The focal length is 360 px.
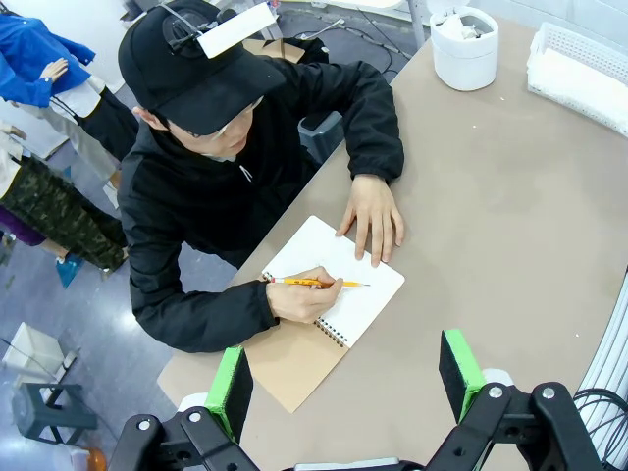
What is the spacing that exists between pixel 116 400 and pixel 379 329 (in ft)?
5.638

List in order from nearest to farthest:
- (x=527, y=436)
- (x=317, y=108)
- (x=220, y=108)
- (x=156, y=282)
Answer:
(x=527, y=436), (x=220, y=108), (x=156, y=282), (x=317, y=108)

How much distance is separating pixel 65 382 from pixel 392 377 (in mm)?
2183

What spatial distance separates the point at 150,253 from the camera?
579mm

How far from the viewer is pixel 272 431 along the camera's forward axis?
19.94 inches

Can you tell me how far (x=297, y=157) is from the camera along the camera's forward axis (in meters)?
0.732

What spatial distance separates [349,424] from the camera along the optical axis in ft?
1.572

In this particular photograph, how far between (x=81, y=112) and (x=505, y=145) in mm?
1661

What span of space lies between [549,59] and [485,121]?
0.291 meters

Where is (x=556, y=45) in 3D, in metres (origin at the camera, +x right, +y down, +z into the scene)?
(0.588, -0.469, 0.617)

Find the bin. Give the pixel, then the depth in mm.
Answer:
[463, 30], 587 mm

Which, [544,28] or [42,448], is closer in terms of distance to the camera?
[544,28]

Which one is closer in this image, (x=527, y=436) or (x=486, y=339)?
(x=527, y=436)

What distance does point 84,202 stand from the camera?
168.5 centimetres

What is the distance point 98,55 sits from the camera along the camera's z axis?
2544 mm

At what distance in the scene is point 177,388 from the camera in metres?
0.584

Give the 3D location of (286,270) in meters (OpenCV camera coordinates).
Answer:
(-0.047, 0.052, 0.614)

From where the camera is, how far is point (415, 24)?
1182 millimetres
